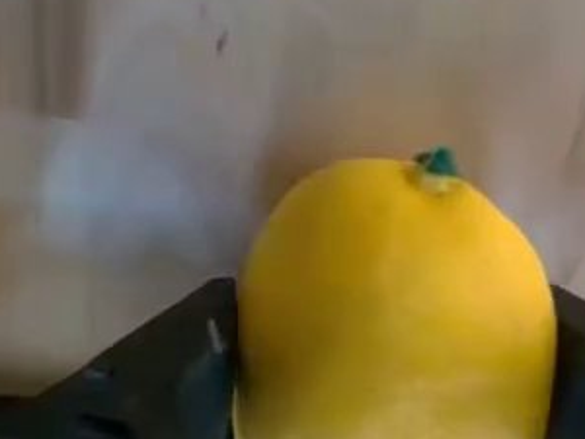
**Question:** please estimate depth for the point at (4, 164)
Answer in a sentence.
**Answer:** The camera is 10.3 cm from the point at (4, 164).

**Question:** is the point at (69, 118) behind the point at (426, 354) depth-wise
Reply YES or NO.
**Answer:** YES.

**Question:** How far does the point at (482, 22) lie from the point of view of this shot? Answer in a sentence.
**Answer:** I'd say 9.3 cm.

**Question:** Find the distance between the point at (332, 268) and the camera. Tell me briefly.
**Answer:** Roughly 8.0 cm from the viewpoint.

